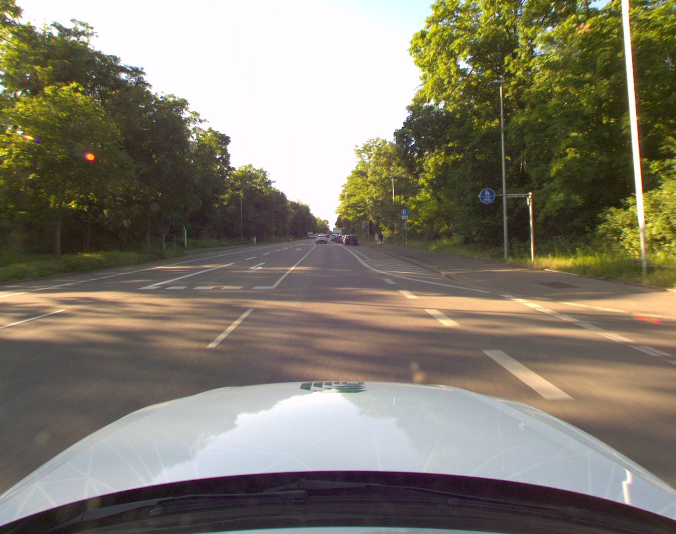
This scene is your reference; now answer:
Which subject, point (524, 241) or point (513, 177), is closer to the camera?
point (524, 241)

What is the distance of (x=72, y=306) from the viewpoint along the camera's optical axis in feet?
28.5

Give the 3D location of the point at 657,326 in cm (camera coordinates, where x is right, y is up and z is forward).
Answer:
(517, -93, 664)

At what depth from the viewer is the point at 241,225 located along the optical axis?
71.5 metres

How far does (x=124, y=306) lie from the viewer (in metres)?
8.70

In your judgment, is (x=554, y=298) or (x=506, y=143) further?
(x=506, y=143)

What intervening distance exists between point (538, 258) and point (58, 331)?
15.7 meters

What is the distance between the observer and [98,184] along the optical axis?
17.6 metres

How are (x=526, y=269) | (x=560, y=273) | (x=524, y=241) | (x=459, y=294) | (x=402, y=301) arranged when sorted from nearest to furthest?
(x=402, y=301)
(x=459, y=294)
(x=560, y=273)
(x=526, y=269)
(x=524, y=241)

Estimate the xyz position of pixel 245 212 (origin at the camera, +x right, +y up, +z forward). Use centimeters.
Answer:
(-1870, 1078, 7736)

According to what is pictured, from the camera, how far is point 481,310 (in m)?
8.06

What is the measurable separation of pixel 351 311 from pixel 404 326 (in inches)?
57.4

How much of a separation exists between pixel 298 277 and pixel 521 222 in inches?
616

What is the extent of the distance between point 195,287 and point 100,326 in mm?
4977

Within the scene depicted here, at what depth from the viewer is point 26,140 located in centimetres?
1558

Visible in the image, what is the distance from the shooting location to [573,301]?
30.1ft

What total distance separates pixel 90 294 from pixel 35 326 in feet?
13.9

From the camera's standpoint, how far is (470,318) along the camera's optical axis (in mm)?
7297

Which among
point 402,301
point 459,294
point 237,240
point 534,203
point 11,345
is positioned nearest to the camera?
point 11,345

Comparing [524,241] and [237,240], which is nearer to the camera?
[524,241]

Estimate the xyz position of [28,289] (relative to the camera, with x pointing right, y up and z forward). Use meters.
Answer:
(-10.08, -0.70, 12.57)

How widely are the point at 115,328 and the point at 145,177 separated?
2260cm

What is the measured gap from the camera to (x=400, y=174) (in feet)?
182
